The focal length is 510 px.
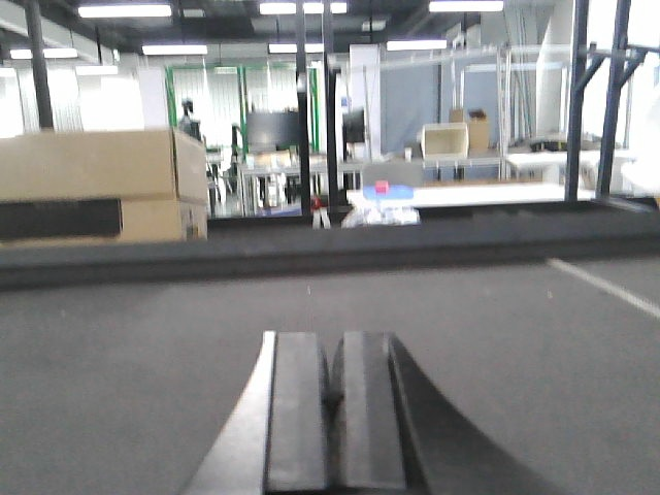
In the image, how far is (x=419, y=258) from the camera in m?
1.020

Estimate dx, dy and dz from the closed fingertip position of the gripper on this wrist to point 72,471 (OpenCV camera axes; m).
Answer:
(-0.222, 0.176, 0.319)

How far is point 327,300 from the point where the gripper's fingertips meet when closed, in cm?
73.9

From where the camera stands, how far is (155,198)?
1.026 metres

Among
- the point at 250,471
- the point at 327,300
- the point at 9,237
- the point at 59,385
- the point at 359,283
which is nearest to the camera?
the point at 250,471

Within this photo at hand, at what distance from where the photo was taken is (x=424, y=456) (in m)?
0.078

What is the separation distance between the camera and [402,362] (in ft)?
0.334

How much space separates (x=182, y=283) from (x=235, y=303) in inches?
7.82

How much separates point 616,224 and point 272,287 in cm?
69.9

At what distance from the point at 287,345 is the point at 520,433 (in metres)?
0.419

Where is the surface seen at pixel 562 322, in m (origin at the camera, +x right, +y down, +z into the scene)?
(0.316, 0.126, 0.707)

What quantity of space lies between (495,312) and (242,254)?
498 millimetres

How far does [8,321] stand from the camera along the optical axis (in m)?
0.833

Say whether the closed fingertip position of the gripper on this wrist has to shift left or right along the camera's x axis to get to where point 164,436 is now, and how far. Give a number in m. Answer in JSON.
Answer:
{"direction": "left", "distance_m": 0.159}

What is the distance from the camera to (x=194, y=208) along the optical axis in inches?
45.06

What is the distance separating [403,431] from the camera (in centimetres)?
8.4

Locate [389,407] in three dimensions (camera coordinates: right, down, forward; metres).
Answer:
(0.010, 0.030, 0.088)

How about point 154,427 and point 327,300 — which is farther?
point 327,300

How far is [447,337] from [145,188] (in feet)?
2.181

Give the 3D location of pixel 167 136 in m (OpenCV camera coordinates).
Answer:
(-0.325, -0.186, 1.012)

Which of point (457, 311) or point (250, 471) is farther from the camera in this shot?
point (457, 311)

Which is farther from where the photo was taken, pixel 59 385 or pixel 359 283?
pixel 359 283

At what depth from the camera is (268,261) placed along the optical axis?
3.357 feet

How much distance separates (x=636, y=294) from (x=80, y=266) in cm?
99.6

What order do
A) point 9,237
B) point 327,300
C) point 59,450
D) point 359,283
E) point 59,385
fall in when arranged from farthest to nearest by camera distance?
point 9,237, point 359,283, point 327,300, point 59,385, point 59,450

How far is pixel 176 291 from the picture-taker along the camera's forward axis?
3.128ft

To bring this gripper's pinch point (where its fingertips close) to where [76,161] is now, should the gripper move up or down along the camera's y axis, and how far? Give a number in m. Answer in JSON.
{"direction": "up", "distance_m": 0.166}
